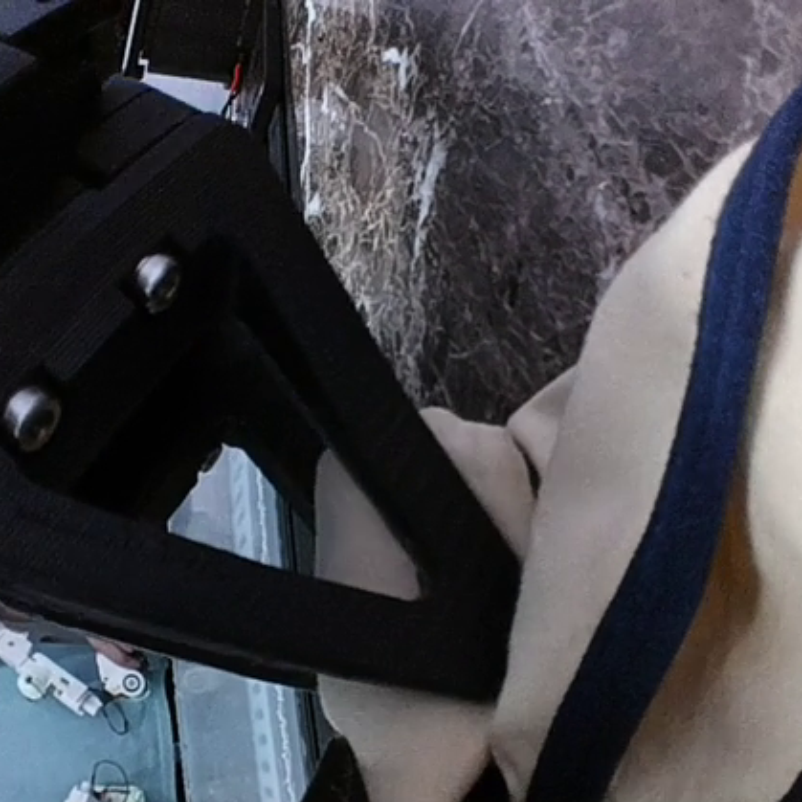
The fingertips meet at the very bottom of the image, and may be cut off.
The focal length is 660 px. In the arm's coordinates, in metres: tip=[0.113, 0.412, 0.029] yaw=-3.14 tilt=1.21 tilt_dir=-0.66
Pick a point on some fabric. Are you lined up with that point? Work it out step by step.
Fabric: at (745, 707)
Spot straight below the gripper: (502, 773)
Offset right in the image ≈ 0.055 m
Offset up in the image ≈ 0.022 m
Image right, in the arm's axes = (cos(yaw), sin(yaw)) = (cos(-3.14), sin(-3.14)) = (-1.000, -0.002)
Image up, in the arm's axes = (-sin(yaw), cos(yaw)) = (0.002, -1.000)
Move = offset right × image right + offset up × image up = 0.055 × (-1.000, -0.002) + 0.022 × (0.002, -1.000) = (-0.055, -0.022) m
Goal = tip + move = (0.113, 0.412) + (-0.055, -0.022) = (0.058, 0.390) m
Length of the move = √((-0.055)² + (-0.022)²) = 0.059 m
Lined up (within 0.02 m)? 0.059 ≥ 0.02, so no
